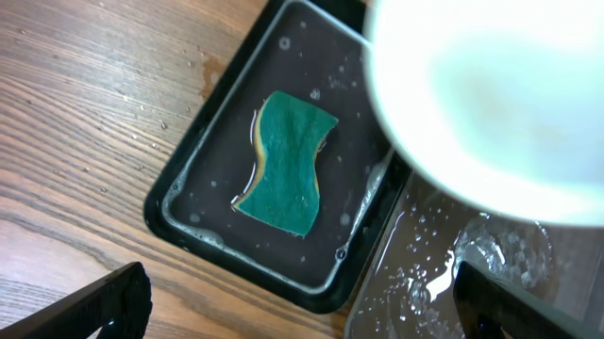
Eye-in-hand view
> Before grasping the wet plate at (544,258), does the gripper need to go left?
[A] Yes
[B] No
B
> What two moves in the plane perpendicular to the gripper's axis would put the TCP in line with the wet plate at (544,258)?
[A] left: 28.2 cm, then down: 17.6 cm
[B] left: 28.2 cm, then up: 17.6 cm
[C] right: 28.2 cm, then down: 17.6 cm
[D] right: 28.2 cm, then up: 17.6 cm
C
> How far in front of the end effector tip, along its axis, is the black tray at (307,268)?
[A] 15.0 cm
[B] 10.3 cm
A
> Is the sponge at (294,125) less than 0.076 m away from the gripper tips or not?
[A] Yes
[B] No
B
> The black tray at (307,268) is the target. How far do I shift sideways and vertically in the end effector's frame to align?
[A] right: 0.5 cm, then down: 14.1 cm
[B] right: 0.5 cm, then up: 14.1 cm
A
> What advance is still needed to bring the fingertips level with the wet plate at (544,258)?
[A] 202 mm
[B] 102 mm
A
